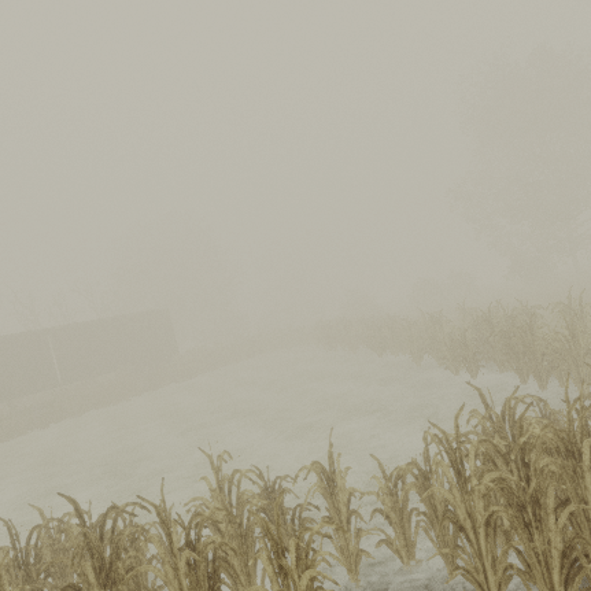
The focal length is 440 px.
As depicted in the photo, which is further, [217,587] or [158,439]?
[158,439]

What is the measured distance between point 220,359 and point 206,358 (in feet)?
4.84

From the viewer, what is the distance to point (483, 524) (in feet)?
13.2

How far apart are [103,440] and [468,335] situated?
15.4 meters

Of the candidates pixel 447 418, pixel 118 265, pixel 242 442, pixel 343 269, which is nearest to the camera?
pixel 447 418

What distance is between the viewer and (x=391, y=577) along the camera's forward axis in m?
5.09

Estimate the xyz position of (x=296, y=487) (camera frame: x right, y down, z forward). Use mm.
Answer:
(15, 3999, 8807)

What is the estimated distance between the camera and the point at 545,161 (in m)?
31.7

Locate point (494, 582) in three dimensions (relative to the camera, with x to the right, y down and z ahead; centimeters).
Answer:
(186, 271, 402)

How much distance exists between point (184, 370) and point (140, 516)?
22021 millimetres

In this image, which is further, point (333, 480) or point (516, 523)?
point (333, 480)

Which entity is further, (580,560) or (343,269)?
(343,269)

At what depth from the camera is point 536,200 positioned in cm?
3132

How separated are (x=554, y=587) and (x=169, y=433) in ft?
50.7

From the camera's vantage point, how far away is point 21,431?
73.7ft

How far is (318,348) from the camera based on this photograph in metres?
32.0

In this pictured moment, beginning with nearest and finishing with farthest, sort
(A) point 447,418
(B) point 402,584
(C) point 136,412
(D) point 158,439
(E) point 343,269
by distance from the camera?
1. (B) point 402,584
2. (A) point 447,418
3. (D) point 158,439
4. (C) point 136,412
5. (E) point 343,269

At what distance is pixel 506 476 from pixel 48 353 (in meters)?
29.0

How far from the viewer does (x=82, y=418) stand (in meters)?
25.5

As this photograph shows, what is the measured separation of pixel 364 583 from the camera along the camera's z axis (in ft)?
16.8

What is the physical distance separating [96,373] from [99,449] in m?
13.0
